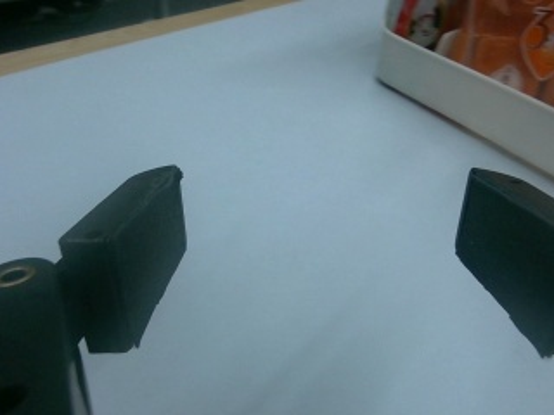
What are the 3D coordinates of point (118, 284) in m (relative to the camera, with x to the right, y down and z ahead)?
(-0.030, 0.015, 0.073)

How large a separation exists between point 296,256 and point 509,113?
8.00 inches

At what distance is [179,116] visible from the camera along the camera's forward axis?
0.970ft

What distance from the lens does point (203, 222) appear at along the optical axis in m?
0.225

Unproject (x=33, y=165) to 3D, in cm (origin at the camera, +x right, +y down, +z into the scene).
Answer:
(-15.3, -2.7, 24.5)

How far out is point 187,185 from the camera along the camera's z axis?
0.804 ft

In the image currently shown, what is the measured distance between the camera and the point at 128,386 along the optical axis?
0.524ft

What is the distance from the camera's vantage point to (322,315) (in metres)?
0.190

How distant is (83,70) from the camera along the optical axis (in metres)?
0.329

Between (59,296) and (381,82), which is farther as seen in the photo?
(381,82)

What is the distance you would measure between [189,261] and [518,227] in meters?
0.163

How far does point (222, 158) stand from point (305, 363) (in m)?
0.151

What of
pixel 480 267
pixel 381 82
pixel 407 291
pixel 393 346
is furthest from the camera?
pixel 381 82

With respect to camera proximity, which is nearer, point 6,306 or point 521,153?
point 6,306

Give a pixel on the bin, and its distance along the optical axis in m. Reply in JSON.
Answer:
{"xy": [518, 111], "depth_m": 0.270}

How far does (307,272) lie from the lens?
207mm

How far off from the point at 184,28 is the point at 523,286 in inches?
17.37

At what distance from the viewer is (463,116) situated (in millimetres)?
310
